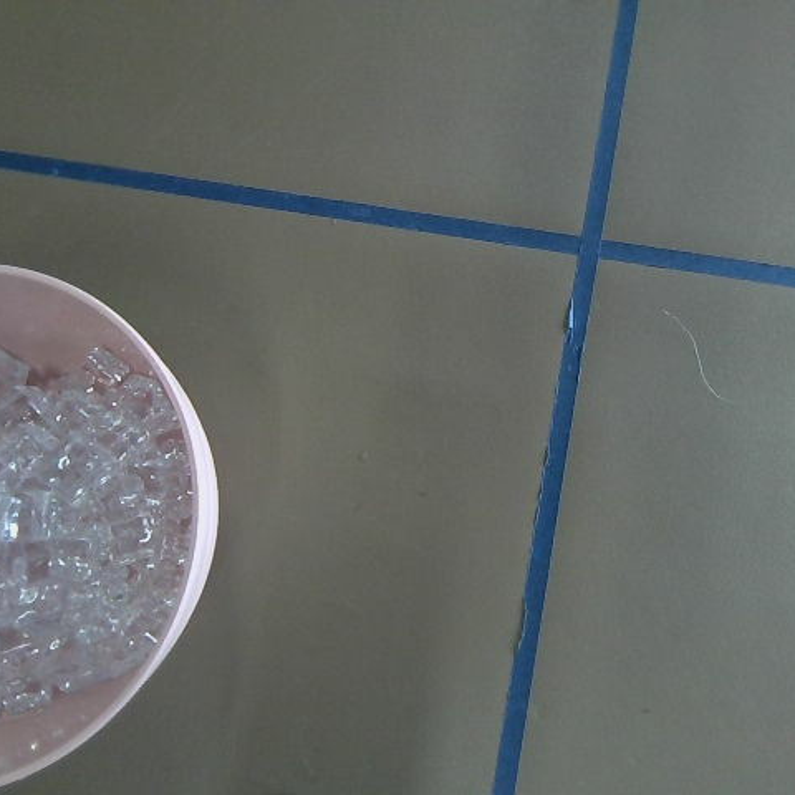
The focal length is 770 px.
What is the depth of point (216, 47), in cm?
42.1
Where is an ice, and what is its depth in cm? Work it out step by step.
Position in the image: (65, 484)
Edge pixels: (66, 373), (66, 693)
Apparent span = 693 - 373 = 320 px
Real span: about 14.4 cm
Distance from the camera = focal length * real span / apparent span = 770 * 14.4 / 320 = 34.6 cm
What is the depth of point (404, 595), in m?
0.37
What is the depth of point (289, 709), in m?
0.37
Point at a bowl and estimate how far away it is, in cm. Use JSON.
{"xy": [28, 313], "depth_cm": 33.5}
